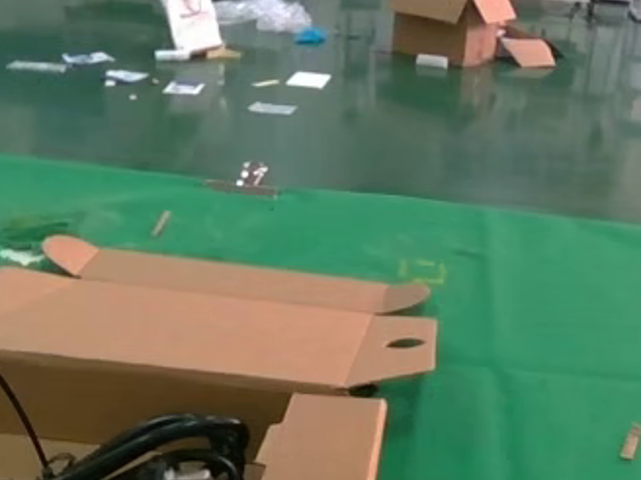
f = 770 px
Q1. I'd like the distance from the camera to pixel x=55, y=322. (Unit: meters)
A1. 0.49

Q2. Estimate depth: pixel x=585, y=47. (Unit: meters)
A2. 4.49

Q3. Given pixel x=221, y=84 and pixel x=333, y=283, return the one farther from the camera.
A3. pixel x=221, y=84

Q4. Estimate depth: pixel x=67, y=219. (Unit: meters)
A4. 0.70

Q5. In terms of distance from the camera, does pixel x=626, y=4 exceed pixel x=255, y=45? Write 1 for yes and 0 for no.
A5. 1

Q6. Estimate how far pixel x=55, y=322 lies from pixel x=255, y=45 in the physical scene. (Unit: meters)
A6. 3.81

